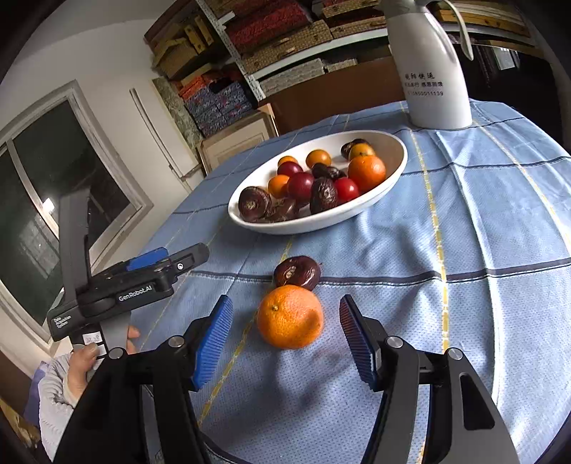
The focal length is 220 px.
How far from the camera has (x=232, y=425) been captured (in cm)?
11.5

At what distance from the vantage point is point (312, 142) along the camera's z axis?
37.8 centimetres

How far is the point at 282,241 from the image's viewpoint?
254 mm

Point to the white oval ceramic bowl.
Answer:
[389, 171]

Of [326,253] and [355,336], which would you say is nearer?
[355,336]

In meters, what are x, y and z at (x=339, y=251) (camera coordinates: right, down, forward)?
(0.050, 0.007, 0.206)

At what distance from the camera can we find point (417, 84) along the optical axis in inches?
10.27

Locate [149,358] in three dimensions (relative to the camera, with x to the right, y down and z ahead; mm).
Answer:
(-55, 46, 67)

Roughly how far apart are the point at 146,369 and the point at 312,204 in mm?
202

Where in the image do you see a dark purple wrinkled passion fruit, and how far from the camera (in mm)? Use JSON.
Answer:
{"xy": [297, 272], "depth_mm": 184}

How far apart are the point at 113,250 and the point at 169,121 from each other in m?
0.973

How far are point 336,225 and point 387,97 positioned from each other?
107.9cm

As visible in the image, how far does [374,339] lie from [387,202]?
18.8 cm

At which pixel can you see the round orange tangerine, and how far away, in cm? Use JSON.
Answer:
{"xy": [289, 316], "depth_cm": 13.4}

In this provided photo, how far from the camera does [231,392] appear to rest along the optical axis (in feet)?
0.457

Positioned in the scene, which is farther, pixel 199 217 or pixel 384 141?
pixel 199 217

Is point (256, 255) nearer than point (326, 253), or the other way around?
point (326, 253)

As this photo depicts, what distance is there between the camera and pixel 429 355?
67 millimetres

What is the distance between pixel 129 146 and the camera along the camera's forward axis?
104.3 centimetres

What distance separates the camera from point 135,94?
96.7 cm
